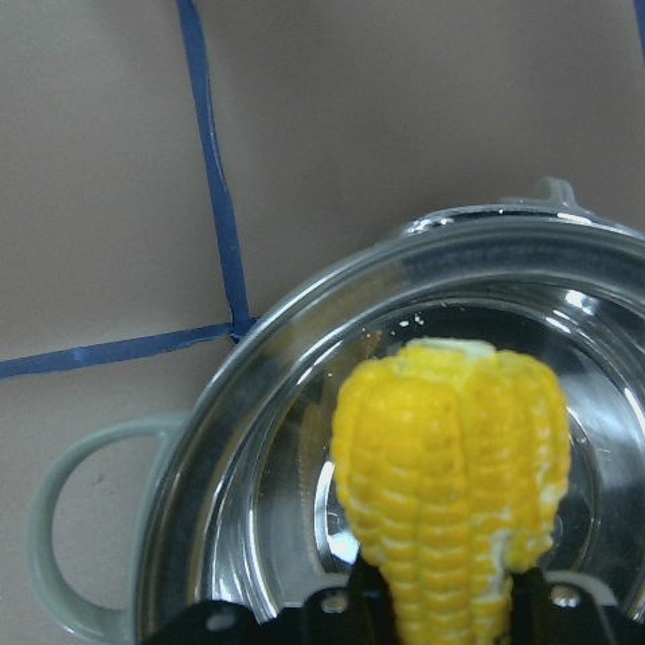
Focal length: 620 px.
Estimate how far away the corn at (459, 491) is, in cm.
13.3
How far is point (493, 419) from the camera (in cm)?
12.7
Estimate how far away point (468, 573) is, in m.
0.128
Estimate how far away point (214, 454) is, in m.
0.185
